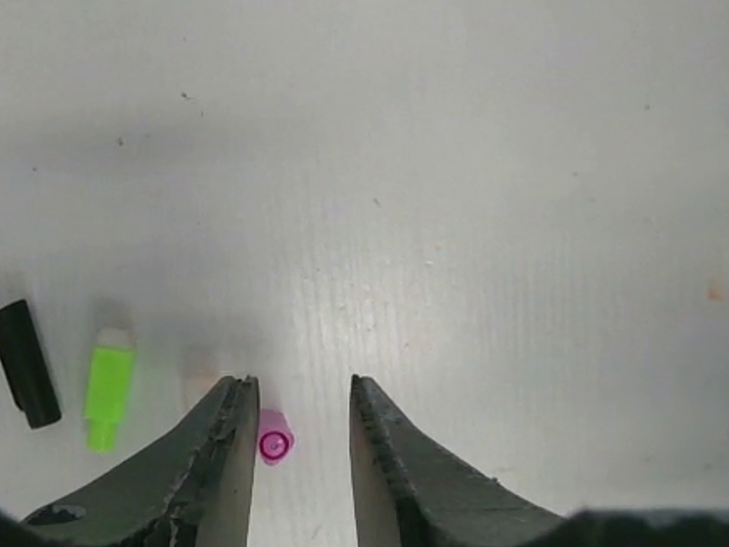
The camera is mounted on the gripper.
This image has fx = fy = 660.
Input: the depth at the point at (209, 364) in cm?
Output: Approximately 22.4 cm.
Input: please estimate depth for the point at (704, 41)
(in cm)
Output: It's about 26.7 cm away.
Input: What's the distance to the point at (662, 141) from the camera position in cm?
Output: It's 26.3 cm away.
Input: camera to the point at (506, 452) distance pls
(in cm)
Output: That's 24.9 cm.
